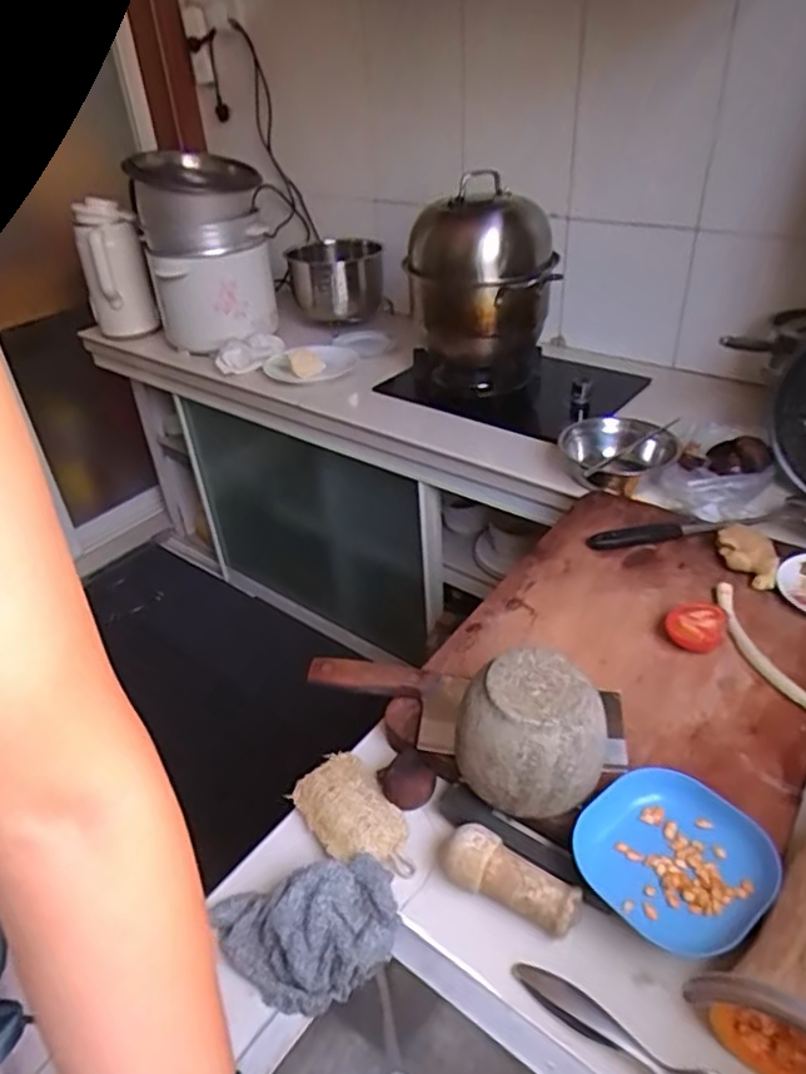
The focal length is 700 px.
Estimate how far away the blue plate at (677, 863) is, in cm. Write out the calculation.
Endpoints: (598, 795), (753, 929)
Real size ~ 15.4 cm
Size in pixels = sqrt((753 - 598)**2 + (929 - 795)**2) = 205 px
Distance from the camera = focal length * real size / size in pixels = 700 * 15.4 / 205 = 52.6 cm
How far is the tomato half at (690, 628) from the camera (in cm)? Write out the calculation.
Endpoints: (661, 627), (726, 627)
Real size ~ 6.6 cm
Size in pixels = 726 - 661 = 65 px
Distance from the camera = focal length * real size / size in pixels = 700 * 6.6 / 65 = 71.1 cm
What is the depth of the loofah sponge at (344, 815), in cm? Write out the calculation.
Endpoints: (322, 762), (407, 878)
Real size ~ 12.4 cm
Size in pixels = sqrt((407 - 322)**2 + (878 - 762)**2) = 144 px
Distance from the camera = focal length * real size / size in pixels = 700 * 12.4 / 144 = 60.3 cm
